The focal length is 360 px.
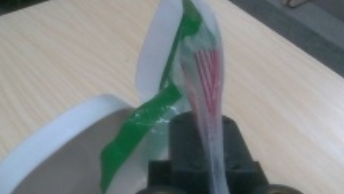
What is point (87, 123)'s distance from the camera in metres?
0.12

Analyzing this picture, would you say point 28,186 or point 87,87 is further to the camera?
point 87,87

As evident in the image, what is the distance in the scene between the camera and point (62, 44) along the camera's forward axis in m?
0.42

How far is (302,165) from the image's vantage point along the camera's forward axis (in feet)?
1.14

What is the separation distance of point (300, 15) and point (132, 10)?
1.52 meters

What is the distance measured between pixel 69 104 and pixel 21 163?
257 mm

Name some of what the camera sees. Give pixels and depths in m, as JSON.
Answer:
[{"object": "white round container", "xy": [41, 181], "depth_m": 0.120}]

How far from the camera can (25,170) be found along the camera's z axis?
0.364ft

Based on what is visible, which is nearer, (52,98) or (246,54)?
(52,98)

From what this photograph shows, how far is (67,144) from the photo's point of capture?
120 mm

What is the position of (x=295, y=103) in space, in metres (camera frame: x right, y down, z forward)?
(0.141, 0.008, 0.406)

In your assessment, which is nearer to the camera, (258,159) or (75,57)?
(258,159)

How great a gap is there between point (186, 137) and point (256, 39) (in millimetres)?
407

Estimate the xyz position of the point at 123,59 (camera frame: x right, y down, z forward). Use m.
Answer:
(-0.058, -0.044, 0.419)

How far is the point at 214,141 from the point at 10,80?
13.32 inches

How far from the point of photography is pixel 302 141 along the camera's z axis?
0.37 metres

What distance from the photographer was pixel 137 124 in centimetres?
13.3

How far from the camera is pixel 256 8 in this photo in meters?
1.80
